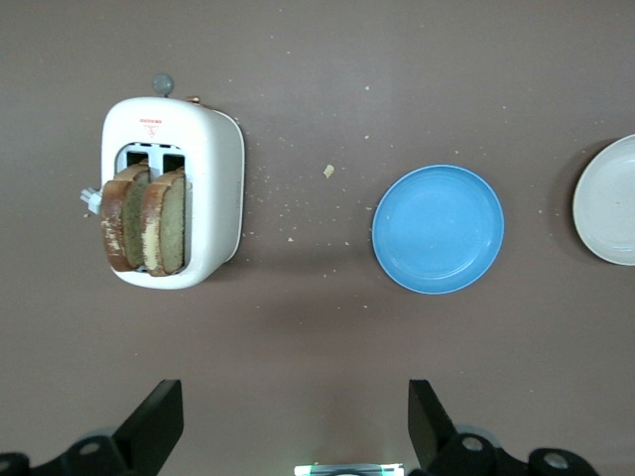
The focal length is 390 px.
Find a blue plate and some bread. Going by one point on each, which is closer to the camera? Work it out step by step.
Blue plate: at (440, 222), depth ≈ 59.4 cm
Bread: at (164, 197), depth ≈ 37.4 cm
Compare the depths: 37.4 < 59.4
Answer: bread
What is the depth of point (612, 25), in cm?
53.6
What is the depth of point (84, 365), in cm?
66.1
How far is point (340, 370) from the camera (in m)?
0.654
